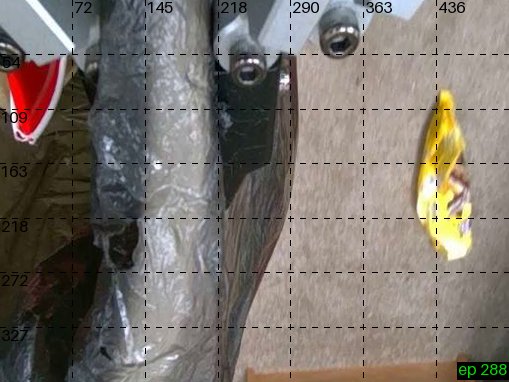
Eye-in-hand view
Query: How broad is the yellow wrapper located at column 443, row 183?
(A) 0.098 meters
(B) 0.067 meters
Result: (B) 0.067 meters
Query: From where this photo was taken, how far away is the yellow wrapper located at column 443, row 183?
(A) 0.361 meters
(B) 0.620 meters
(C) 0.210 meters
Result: (B) 0.620 meters
